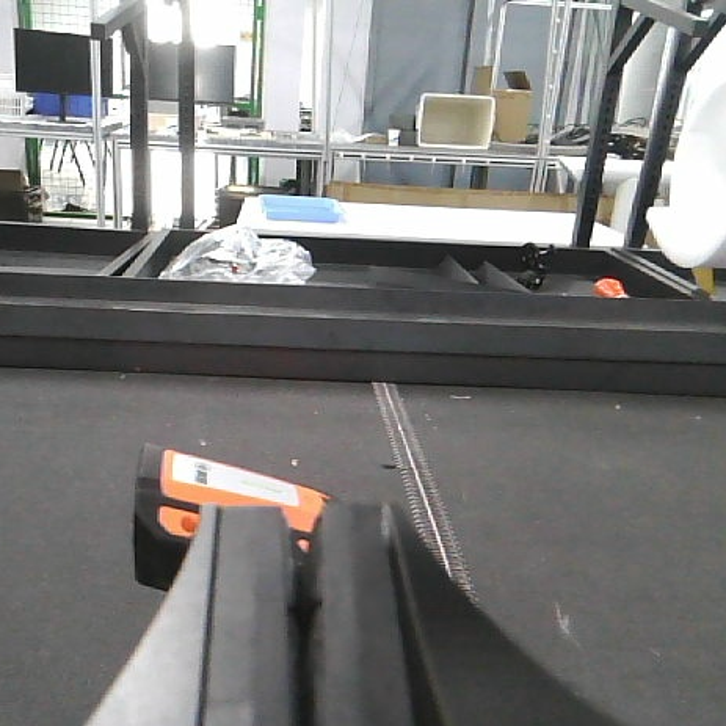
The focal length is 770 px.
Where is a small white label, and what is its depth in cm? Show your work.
Position in the image: (198, 471)
Opposite edges: (172, 466), (297, 494)
Span in pixels = sqrt((297 - 172)^2 + (494 - 466)^2) = 128 px
True span: about 5.7 cm
Depth = focal length * true span / span in pixels = 770 * 5.7 / 128 = 34.3 cm
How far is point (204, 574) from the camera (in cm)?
9.8
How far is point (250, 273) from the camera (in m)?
1.581
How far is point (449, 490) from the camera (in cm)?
68.3
